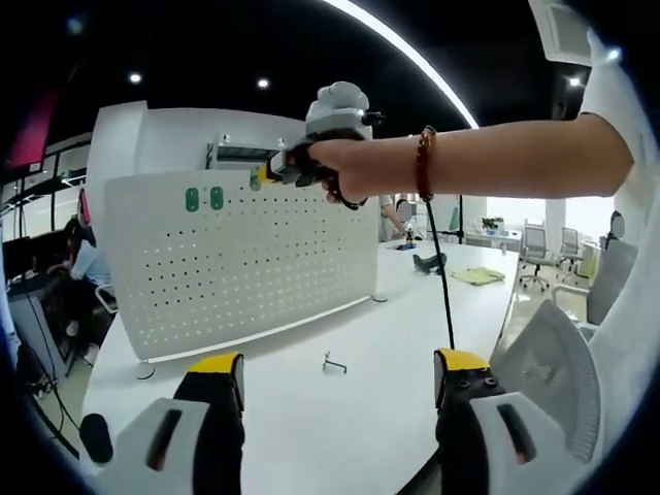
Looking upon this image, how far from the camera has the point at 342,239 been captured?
593 mm

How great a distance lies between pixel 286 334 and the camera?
1.579 feet

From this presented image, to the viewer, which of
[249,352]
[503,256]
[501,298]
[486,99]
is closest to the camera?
[249,352]

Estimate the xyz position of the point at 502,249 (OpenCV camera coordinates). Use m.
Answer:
(1.378, -0.029, 1.407)

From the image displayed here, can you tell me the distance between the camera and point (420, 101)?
294.4cm

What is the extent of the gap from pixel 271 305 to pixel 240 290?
0.086 metres

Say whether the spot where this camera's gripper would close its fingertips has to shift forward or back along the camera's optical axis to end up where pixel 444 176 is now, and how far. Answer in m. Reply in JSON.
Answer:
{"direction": "forward", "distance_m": 0.023}

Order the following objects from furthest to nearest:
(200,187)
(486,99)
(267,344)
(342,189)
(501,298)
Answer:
(486,99) → (501,298) → (267,344) → (200,187) → (342,189)

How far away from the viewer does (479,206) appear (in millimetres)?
4832

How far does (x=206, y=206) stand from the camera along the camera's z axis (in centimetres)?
35.6

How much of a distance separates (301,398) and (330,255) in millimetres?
364

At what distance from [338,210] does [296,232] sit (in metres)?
0.139

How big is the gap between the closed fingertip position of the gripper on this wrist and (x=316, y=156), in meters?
0.192

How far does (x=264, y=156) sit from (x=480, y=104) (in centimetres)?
368.8

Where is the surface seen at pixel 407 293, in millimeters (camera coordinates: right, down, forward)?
(254, 143, 725)

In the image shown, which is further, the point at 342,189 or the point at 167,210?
the point at 167,210

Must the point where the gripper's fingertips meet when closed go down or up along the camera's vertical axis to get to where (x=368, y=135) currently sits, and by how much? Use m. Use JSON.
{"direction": "up", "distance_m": 0.196}

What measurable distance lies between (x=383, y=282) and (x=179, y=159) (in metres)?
2.709

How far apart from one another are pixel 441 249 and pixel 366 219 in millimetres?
1203

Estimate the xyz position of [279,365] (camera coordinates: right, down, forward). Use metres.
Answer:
(-0.105, 0.215, 0.367)

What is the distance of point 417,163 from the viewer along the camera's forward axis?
5.90 inches

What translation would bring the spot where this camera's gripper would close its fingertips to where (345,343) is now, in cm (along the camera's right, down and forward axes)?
(2.6, 14.8, 32.2)

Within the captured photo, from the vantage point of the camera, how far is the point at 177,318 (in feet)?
1.103

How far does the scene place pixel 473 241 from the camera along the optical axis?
9.663 ft

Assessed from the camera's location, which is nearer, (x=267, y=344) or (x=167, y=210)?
(x=167, y=210)

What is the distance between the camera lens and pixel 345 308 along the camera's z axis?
62.8 cm

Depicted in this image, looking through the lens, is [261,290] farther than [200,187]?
Yes
